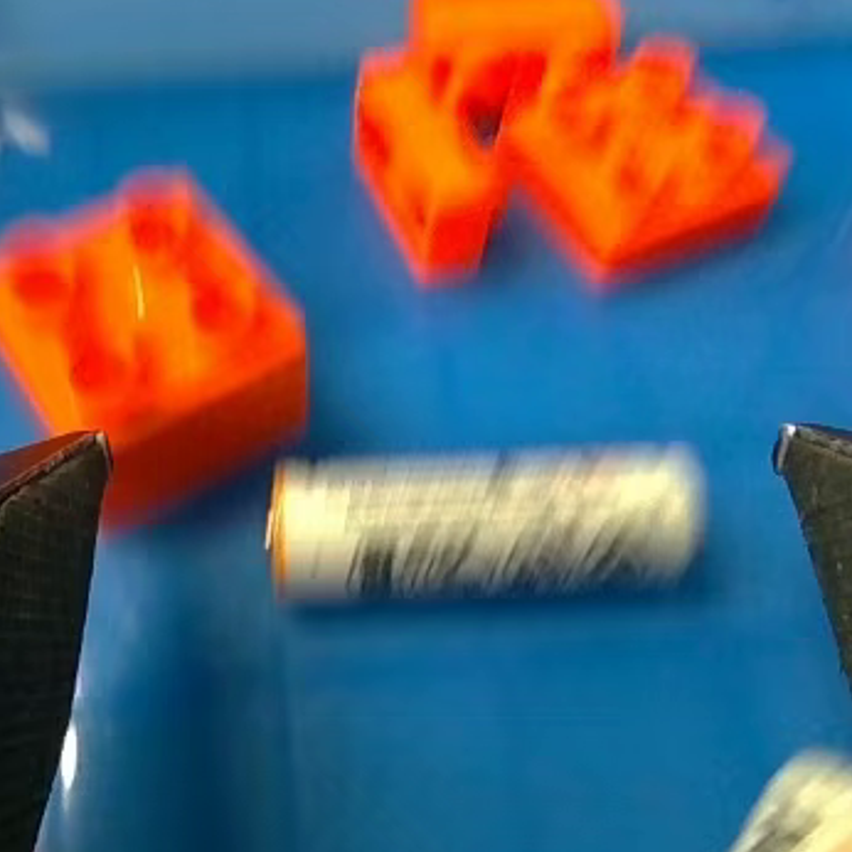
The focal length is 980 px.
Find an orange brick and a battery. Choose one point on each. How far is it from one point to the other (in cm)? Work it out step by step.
Orange brick: pixel (144, 328), depth ≈ 12.1 cm
Battery: pixel (520, 523), depth ≈ 11.4 cm
Difference across the image ≈ 5.1 cm
Depth difference = 12.1 - 11.4 = 0.7 cm
Distance = √(difference across the image² + depth difference²) = √(5.1² + 0.7²) = 5.1 cm
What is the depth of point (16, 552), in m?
0.078
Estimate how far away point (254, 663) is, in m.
0.117
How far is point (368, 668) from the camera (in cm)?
11.7
